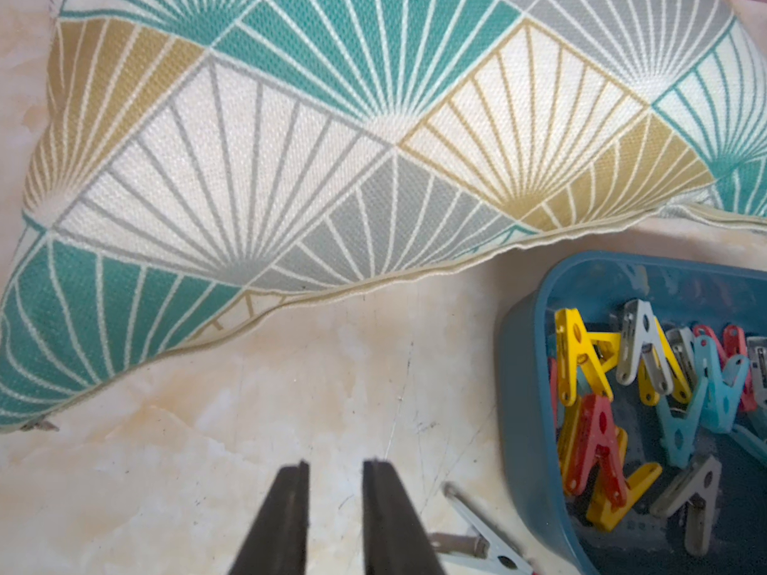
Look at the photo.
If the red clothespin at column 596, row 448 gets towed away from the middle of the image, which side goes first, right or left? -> Right
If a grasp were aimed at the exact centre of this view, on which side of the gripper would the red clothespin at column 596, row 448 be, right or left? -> Right
